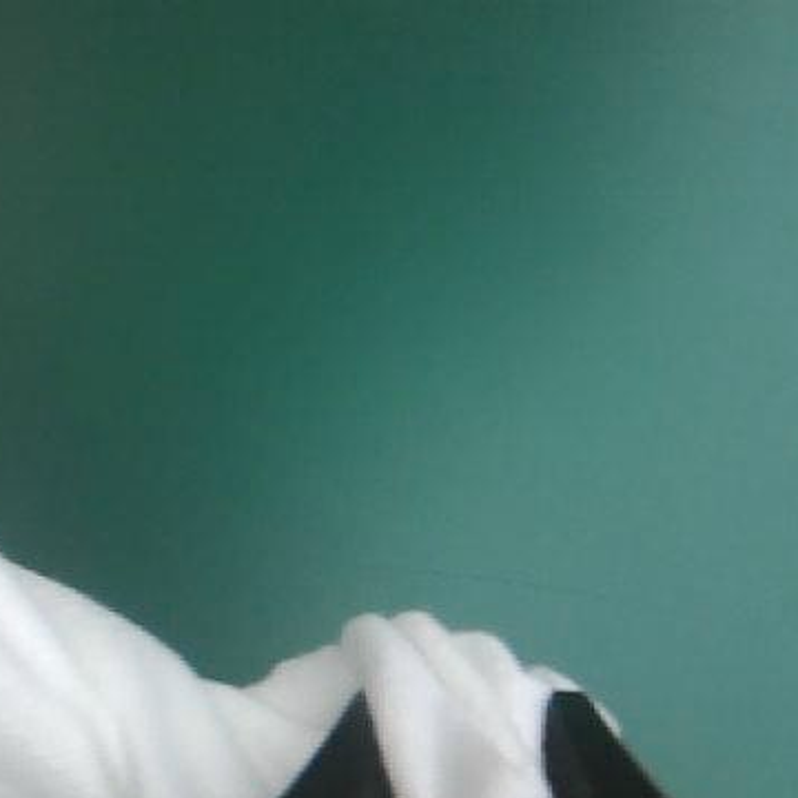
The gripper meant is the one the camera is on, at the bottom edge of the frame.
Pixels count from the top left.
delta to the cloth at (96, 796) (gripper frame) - 0.051 m to the left, 0.021 m down, 0.023 m forward
